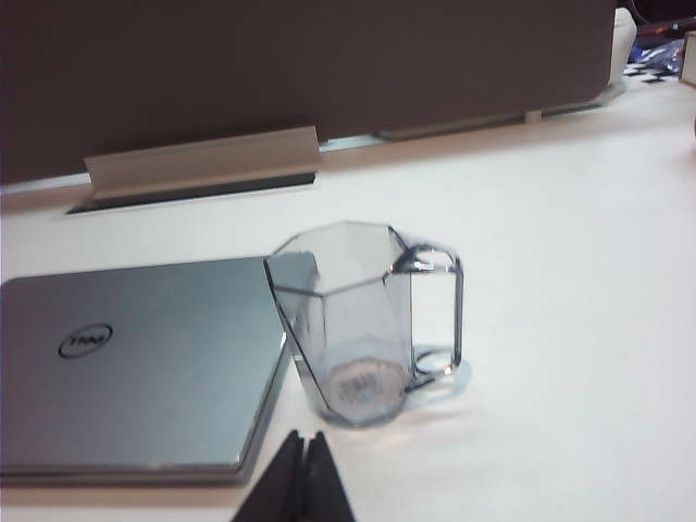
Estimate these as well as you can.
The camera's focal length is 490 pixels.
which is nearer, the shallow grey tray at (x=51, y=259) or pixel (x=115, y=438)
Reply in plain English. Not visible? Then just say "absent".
absent
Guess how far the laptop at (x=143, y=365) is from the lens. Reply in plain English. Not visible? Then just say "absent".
The depth is 35 centimetres.
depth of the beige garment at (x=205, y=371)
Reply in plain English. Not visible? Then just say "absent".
absent
